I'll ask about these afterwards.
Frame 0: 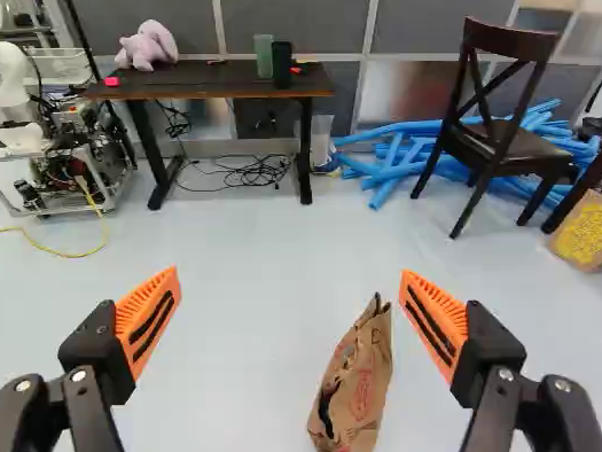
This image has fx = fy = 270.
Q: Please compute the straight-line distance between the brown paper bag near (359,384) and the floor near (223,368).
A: About 0.49m apart.
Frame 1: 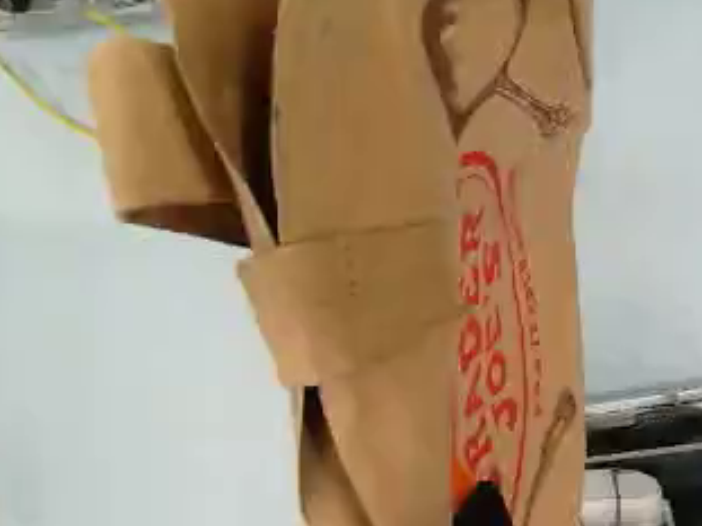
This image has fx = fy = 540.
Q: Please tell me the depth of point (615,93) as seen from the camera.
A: It's about 0.99m away.
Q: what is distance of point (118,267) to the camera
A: I'd say 1.37m.
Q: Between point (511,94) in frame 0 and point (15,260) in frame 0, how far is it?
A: Roughly 3.13m in a straight line.
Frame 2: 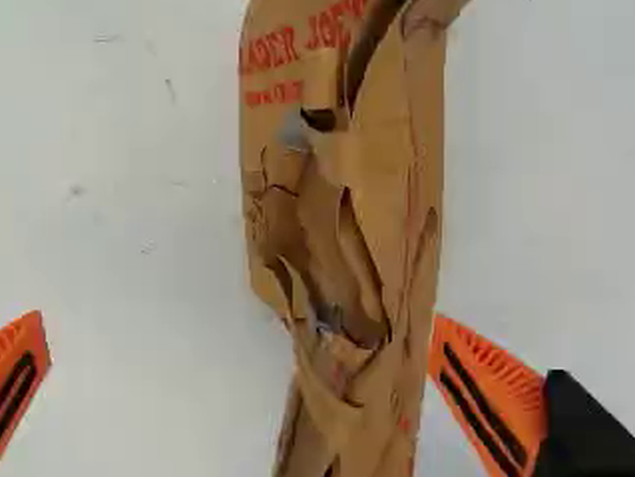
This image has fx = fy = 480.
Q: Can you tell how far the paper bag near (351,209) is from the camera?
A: Depth: 0.19m.
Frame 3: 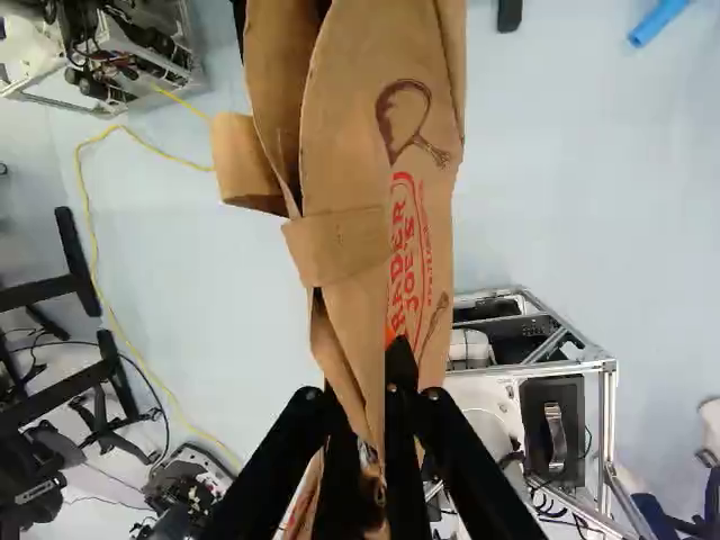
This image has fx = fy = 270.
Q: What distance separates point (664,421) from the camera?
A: Somewhere near 1.09m.
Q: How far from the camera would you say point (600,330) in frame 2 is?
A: 0.58m.
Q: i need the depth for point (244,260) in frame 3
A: It's about 1.27m away.
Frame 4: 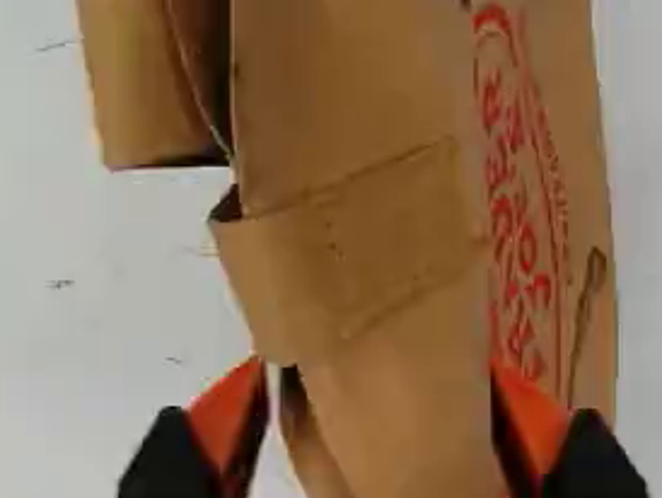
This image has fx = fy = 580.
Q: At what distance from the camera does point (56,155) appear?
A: 0.42m or so.
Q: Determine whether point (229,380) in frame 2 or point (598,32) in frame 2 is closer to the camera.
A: Point (598,32) in frame 2 is closer to the camera.
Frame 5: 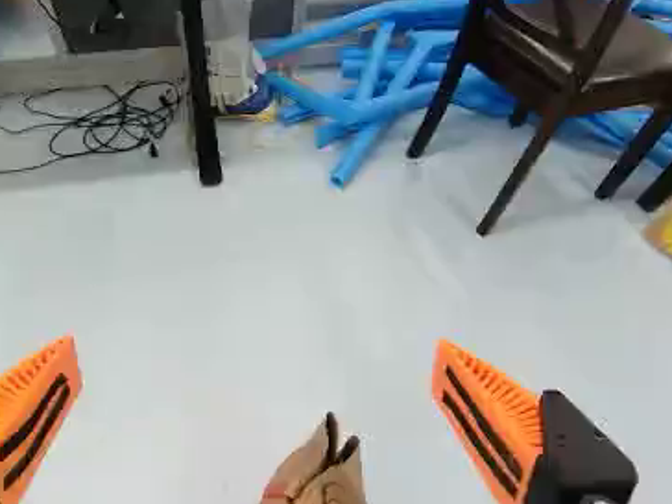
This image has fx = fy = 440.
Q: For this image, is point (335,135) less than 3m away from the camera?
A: yes
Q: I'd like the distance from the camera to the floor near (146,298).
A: It's roughly 1.06m from the lens.
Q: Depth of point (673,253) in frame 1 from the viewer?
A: The depth is 0.96m.
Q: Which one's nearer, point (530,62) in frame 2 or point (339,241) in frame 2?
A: It looks like point (339,241) in frame 2 is nearer.
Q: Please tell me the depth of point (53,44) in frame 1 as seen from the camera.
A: Its depth is about 1.37m.
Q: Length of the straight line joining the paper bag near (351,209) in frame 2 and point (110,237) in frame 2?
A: 0.41m or so.
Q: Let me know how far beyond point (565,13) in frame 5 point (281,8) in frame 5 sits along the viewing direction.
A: Roughly 0.66m farther from the camera.
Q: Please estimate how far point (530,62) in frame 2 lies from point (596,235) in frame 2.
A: Roughly 0.20m in a straight line.
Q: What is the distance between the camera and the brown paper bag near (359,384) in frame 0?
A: Roughly 0.74m.
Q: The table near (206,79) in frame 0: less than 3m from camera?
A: yes
